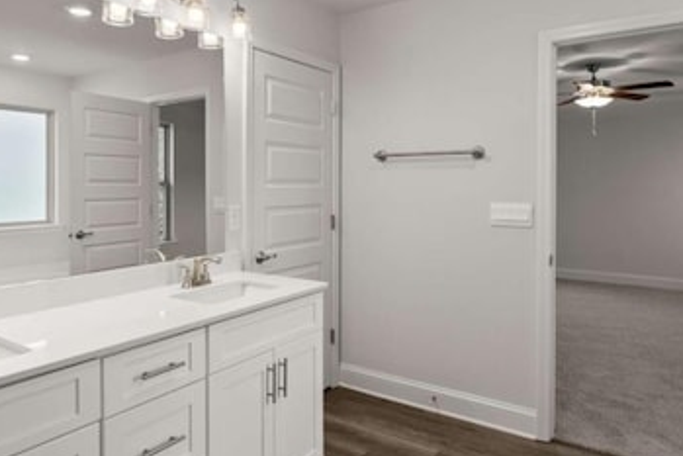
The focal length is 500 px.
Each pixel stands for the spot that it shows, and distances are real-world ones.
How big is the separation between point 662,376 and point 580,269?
388 cm

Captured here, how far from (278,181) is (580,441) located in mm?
2124

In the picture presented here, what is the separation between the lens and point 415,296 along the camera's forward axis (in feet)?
10.4

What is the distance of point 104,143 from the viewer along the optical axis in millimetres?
2052

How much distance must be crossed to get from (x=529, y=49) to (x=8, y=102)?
96.6 inches

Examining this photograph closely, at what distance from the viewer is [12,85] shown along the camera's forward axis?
5.68ft

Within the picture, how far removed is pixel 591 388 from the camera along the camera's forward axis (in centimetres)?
348

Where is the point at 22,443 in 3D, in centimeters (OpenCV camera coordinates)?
(-80, 53, 125)

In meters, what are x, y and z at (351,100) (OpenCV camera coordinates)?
(0.05, -0.85, 3.29)

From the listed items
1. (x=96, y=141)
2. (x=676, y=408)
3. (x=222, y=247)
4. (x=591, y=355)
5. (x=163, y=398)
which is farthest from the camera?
(x=591, y=355)

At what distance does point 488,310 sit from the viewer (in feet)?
9.58

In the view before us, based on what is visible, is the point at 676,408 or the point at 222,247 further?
the point at 676,408

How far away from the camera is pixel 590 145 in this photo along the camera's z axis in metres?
7.15

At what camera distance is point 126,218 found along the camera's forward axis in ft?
7.09

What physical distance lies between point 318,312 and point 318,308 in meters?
0.02

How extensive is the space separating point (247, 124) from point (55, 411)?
1685 mm

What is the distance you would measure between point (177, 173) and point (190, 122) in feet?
0.87

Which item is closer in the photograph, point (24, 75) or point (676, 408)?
point (24, 75)

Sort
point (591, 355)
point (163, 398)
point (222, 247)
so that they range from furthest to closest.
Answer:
point (591, 355) > point (222, 247) > point (163, 398)

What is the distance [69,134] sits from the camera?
1907 millimetres

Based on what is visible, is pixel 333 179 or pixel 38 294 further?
pixel 333 179

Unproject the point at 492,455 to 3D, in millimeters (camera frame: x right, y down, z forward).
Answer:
(743, 1126, 2636)

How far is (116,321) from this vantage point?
1693mm
